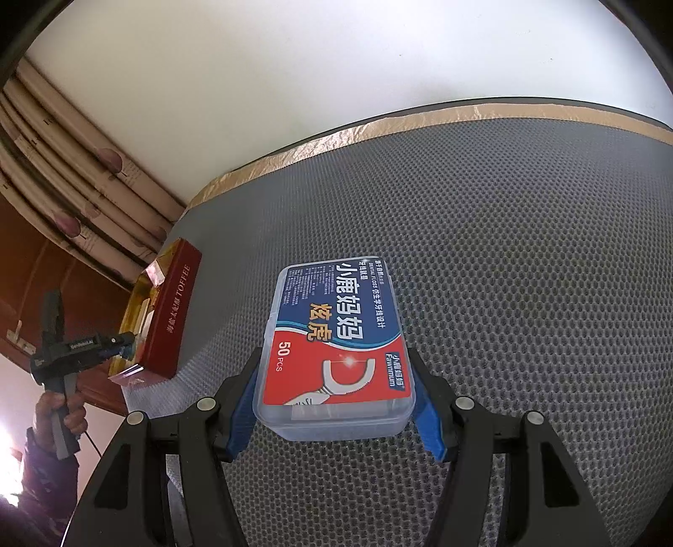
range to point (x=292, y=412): 8 centimeters
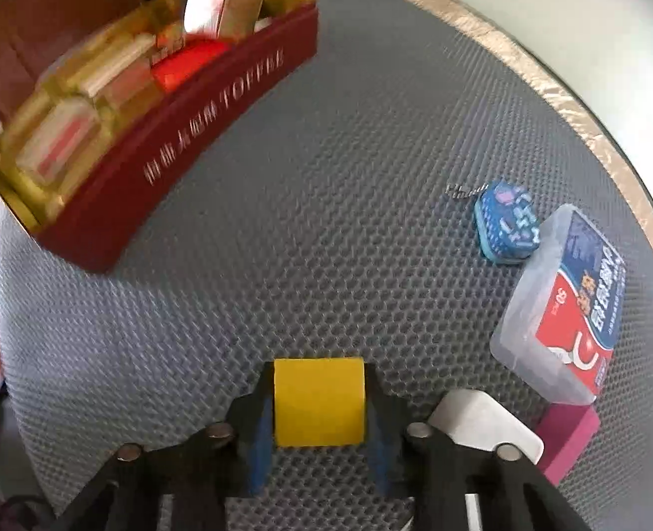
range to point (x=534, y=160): 18 centimeters
